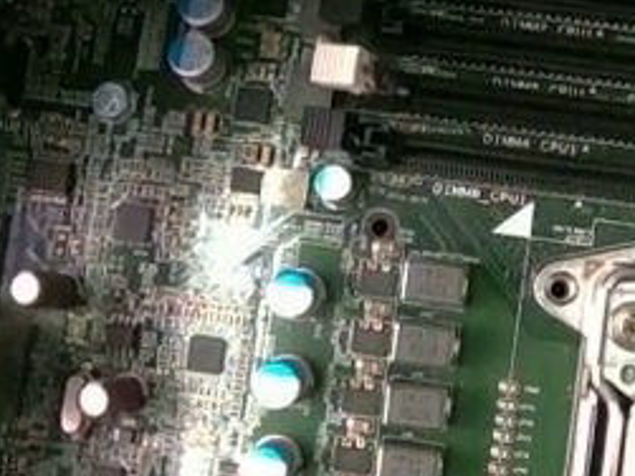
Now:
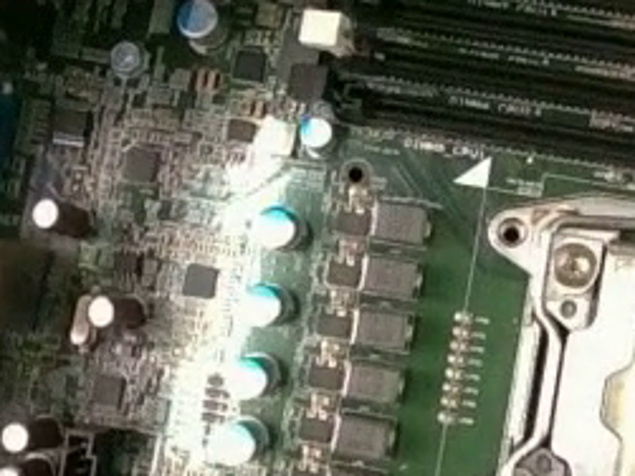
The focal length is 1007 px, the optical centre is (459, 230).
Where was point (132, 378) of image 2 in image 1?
[133, 468]
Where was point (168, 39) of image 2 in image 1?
[158, 77]
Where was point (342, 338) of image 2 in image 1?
[371, 415]
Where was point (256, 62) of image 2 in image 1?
[261, 100]
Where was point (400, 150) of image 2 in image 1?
[430, 198]
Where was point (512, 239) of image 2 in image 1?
[561, 296]
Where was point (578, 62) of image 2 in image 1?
[630, 90]
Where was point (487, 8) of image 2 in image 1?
[523, 31]
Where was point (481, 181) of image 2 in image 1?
[524, 230]
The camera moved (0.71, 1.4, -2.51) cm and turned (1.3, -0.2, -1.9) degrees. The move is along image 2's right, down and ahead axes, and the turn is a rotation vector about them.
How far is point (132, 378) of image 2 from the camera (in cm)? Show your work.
Same point in image 1: (133, 468)
Lens distortion: small
With the camera's turn undone = (133, 468) rotated by (-1.3, 0.2, 1.9) degrees = (127, 481)
Disparity in y = 481 − 378 = 103 px
Pixels from centre = 481 − 230 = 251 px
Depth = (focal length × move down − pixels from centre × move ahead) ÷ disparity = (1007 × 1.4 − 251 × (-2.51)) ÷ 103 = (1409.8 − (-630.01)) ÷ 103 = 2039.81 ÷ 103 = 19.8 cm
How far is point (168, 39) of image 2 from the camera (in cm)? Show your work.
Same point in image 1: (158, 77)
Lens distortion: small
With the camera's turn undone = (158, 77) rotated by (-1.3, 0.2, 1.9) degrees = (168, 91)
Disparity in y = 91 − 39 = 52 px
Pixels from centre = 91 − 230 = -139 px
Depth = (focal length × move down − pixels from centre × move ahead) ÷ disparity = (1007 × 1.4 − (-139) × (-2.51)) ÷ 52 = (1409.8 − 348.89) ÷ 52 = 1060.91 ÷ 52 = 20.4 cm
